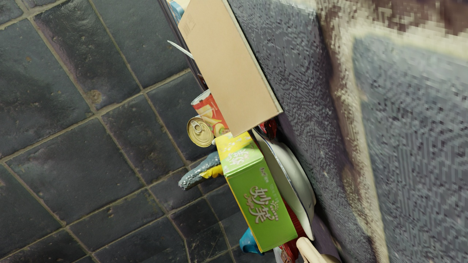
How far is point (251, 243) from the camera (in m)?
0.76
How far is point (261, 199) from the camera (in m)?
0.58
